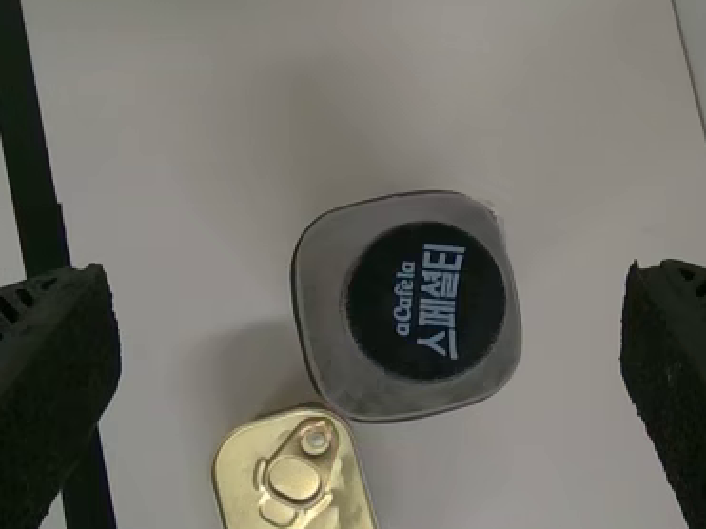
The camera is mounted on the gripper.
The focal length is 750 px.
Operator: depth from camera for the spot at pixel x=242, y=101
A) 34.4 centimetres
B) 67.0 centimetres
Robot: A)
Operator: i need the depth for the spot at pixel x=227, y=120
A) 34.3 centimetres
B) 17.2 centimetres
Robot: A)
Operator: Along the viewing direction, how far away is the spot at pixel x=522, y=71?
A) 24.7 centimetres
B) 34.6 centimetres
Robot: B)
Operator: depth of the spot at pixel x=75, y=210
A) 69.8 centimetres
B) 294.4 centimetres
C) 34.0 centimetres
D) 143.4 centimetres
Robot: C)
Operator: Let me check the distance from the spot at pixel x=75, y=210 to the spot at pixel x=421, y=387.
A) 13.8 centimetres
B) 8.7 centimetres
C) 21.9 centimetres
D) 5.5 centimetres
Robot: C)
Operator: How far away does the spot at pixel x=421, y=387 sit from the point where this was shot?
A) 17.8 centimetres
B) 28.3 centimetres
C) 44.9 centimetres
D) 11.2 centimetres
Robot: A)
